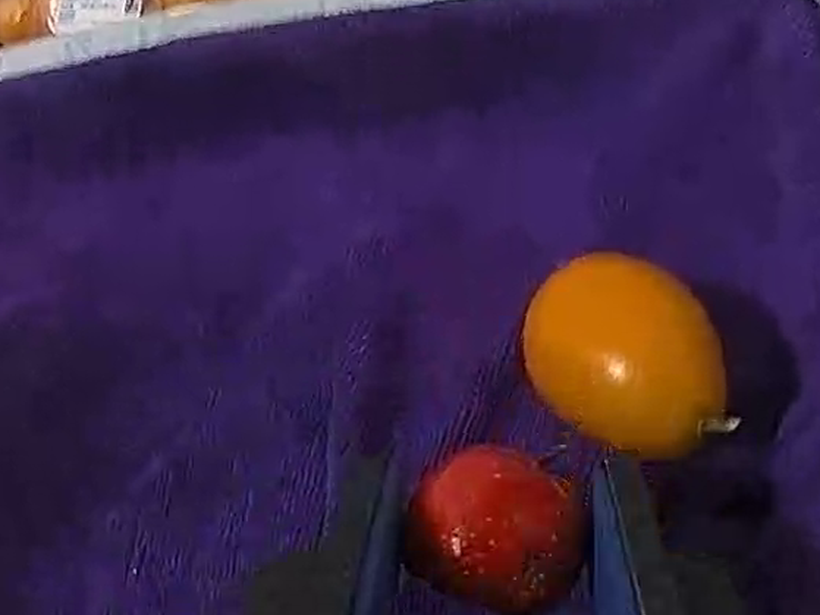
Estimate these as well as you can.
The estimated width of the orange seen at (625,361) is 1.2 inches.
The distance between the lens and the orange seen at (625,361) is 5.6 inches.
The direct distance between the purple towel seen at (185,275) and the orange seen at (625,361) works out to 4.8 inches.
